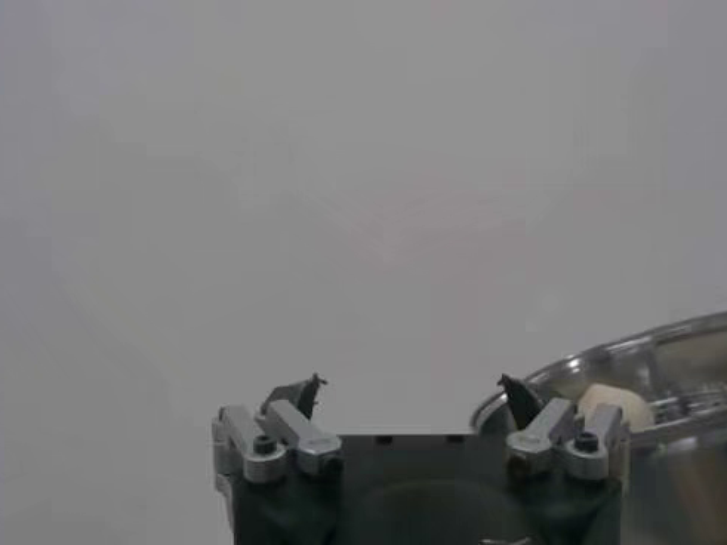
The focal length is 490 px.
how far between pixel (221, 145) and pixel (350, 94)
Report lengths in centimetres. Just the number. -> 19
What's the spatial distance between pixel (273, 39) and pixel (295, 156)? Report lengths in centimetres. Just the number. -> 17
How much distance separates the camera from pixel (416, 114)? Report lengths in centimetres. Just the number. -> 69
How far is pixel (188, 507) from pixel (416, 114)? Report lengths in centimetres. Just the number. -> 60
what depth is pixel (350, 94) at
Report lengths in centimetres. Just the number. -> 68
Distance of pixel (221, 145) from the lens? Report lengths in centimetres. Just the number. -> 66
